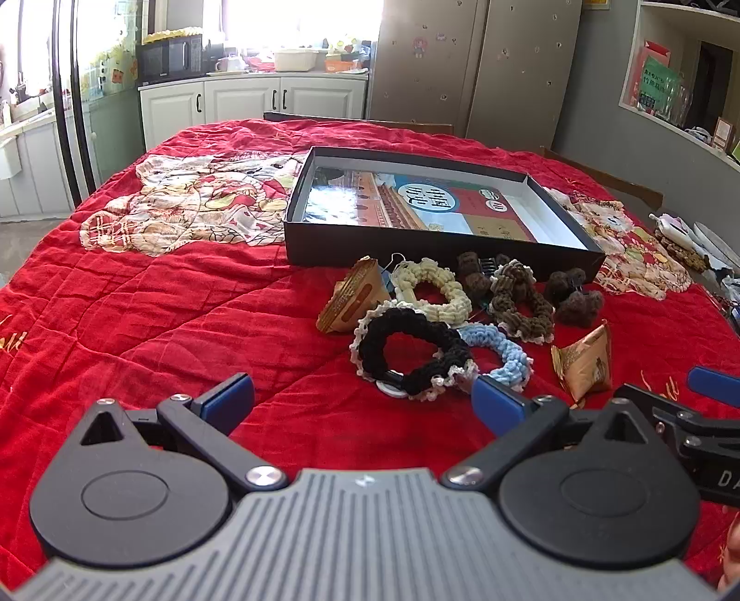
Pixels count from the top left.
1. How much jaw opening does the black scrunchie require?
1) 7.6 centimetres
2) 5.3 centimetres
2
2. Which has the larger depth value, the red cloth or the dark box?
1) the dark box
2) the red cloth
1
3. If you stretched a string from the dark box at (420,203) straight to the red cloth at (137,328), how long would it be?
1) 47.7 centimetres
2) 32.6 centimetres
2
